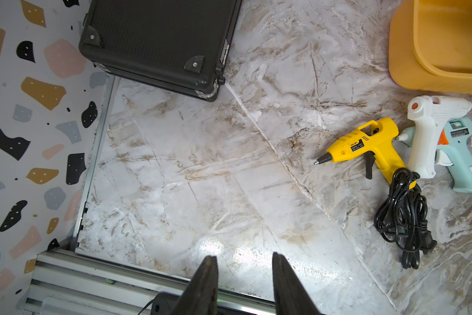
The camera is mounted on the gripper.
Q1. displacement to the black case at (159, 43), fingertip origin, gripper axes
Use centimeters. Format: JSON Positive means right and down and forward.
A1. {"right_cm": -12.6, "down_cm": -11.9, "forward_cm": 24.0}

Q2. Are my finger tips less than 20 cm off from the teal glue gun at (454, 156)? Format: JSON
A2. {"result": false}

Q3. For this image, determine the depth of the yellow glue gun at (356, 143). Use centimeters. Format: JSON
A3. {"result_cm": 27.0}

